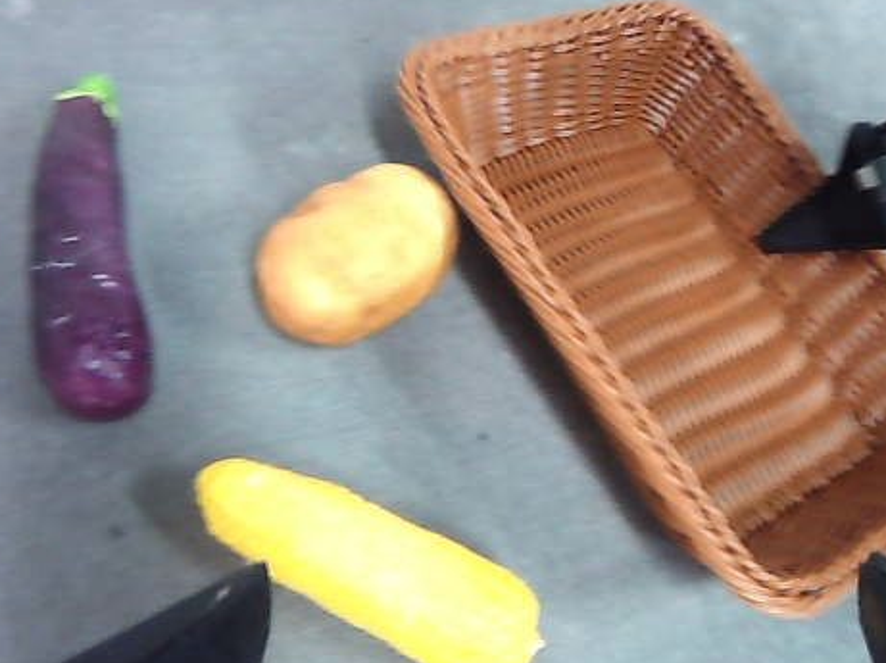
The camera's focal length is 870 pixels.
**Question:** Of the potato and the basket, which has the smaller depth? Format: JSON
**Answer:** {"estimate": "potato"}

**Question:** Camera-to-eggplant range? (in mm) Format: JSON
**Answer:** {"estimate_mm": 325}

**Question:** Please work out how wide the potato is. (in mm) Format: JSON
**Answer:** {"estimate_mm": 62}

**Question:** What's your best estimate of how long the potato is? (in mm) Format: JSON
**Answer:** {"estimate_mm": 94}

